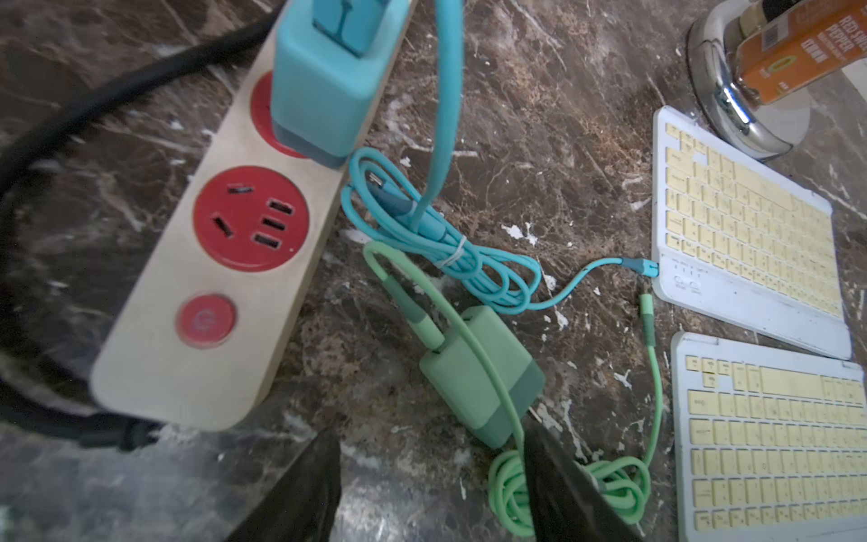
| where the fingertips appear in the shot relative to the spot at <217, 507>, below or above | above |
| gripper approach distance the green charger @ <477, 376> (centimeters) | 3 |
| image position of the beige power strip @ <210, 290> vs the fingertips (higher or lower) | higher |
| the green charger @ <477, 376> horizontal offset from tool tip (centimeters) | right 2 |
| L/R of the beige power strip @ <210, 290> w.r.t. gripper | left |
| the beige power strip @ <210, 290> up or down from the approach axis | up |
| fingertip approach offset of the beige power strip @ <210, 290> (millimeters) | 25 |
